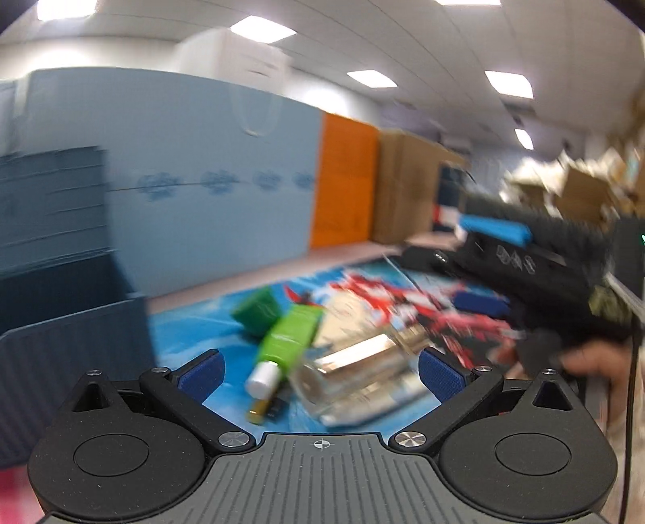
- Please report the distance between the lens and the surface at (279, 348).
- ~22.4 centimeters
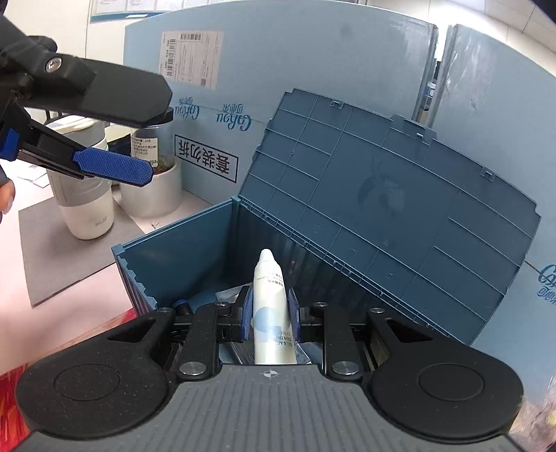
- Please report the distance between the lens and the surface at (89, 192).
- ~23.0 centimeters
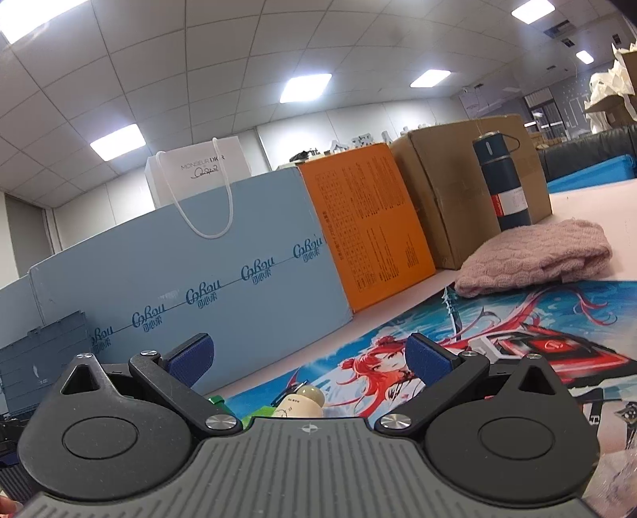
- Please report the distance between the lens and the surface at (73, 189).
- ~295.0 centimeters
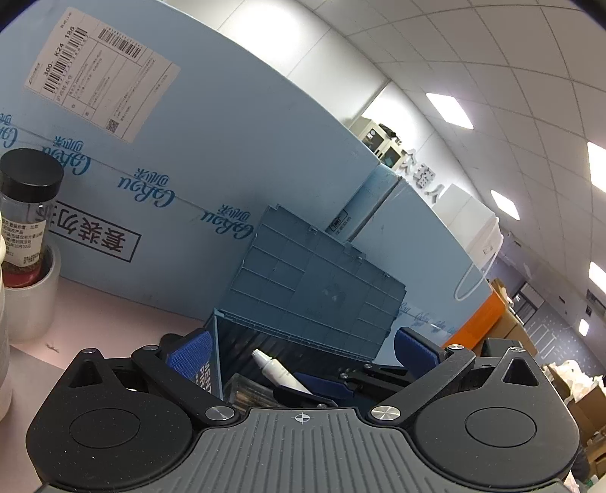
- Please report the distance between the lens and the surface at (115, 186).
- ~19.7 centimeters
